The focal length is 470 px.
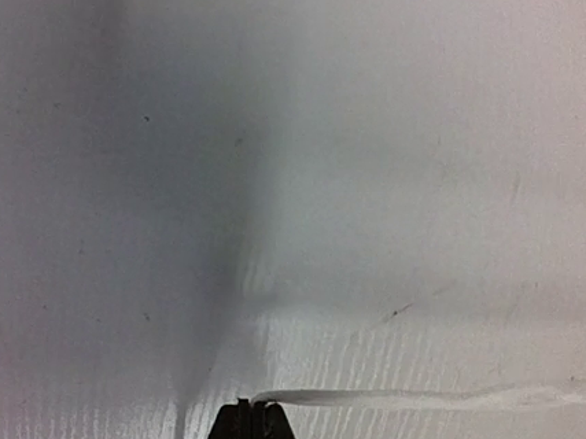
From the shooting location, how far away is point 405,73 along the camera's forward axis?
0.469 feet

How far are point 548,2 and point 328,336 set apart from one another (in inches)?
6.35

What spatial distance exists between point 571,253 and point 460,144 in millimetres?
76

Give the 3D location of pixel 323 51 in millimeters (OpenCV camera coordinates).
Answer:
(10, -50, 134)

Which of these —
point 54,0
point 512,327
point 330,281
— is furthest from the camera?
point 512,327

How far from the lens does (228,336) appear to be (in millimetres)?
131

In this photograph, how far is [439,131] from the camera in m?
0.148

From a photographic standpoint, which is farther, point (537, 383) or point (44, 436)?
point (537, 383)

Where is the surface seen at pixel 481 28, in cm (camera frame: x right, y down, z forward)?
(7.0, -6.8, 15.2)

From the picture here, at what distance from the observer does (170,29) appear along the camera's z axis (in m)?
0.119

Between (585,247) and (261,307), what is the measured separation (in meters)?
0.144

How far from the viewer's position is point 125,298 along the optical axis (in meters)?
0.121

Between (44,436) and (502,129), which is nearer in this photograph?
(44,436)

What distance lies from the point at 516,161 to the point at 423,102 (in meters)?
0.047

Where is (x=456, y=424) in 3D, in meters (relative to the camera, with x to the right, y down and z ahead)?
(0.063, 0.079, 0.162)

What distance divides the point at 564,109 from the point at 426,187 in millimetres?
80

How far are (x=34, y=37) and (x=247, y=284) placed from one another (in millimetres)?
92

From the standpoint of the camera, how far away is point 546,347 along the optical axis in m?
0.174

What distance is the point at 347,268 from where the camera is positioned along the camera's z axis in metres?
0.141

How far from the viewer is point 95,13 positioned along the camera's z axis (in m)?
0.112

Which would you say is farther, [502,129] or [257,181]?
[502,129]

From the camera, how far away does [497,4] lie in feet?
0.506

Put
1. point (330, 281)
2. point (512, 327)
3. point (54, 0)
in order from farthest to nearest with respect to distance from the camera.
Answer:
point (512, 327) → point (330, 281) → point (54, 0)
